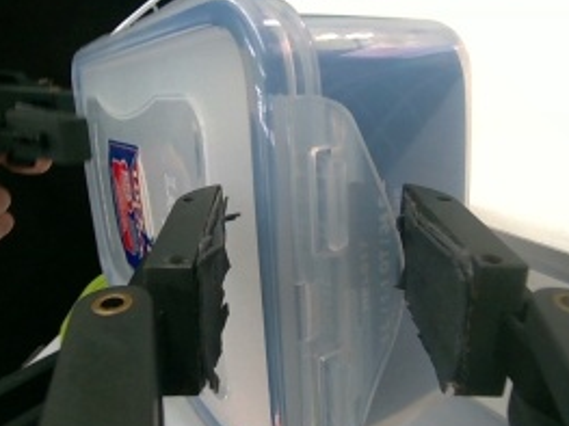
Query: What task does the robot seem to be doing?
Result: Handling a container's lid latch
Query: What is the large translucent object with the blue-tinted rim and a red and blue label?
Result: It is a plastic storage container with a lid.
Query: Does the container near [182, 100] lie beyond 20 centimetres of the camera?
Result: No.
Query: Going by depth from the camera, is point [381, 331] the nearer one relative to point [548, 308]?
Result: No.
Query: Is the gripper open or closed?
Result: Partly open
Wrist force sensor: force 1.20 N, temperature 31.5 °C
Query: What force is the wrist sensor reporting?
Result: The wrist sensor reports a force of 1.20 N.
